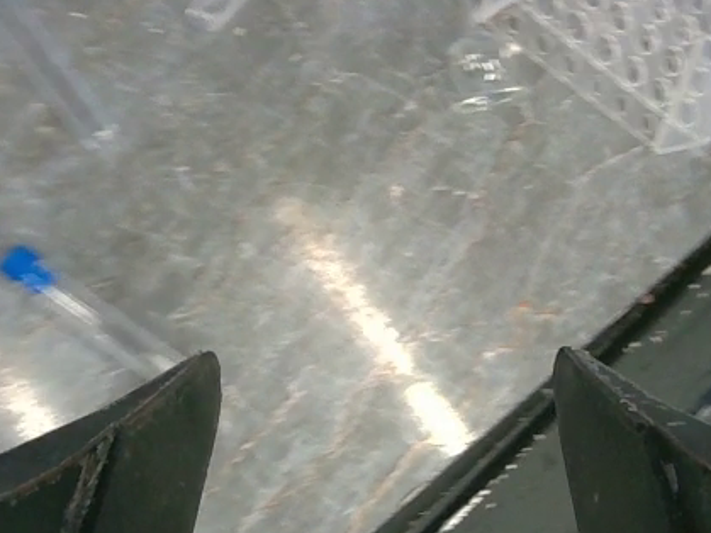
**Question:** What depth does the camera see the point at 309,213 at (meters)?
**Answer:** 0.297

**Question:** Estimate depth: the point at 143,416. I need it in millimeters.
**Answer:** 105

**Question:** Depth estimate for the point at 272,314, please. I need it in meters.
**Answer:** 0.291

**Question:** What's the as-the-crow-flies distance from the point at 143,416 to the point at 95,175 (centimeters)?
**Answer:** 18.7

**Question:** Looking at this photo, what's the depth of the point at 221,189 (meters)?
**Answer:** 0.284

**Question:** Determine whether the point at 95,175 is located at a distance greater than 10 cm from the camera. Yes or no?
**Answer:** Yes.

